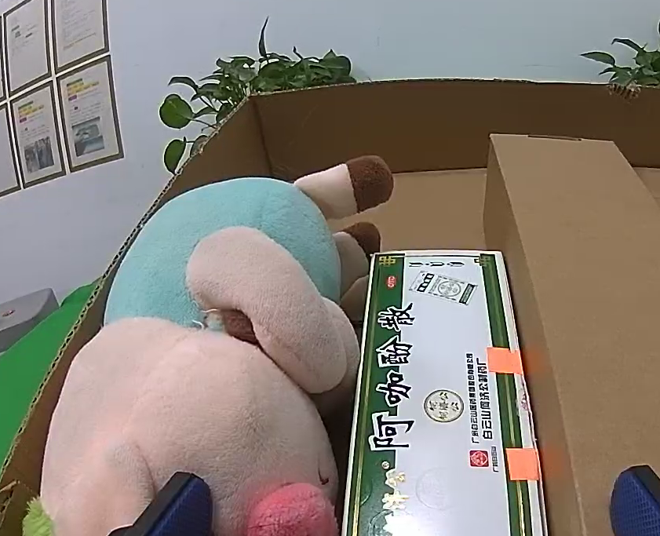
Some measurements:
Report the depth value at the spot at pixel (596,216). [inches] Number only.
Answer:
7.9
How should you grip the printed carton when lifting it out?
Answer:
Gently by its sides, without crushing it.
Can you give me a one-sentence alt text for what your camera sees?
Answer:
A plush toy, a printed carton and a plain brown box lie together inside a large open cardboard box.
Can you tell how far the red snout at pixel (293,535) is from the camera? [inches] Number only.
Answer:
4.5
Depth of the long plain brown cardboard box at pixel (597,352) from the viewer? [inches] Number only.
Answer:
5.6
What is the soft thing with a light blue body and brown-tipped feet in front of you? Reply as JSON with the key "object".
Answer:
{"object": "plush toy"}
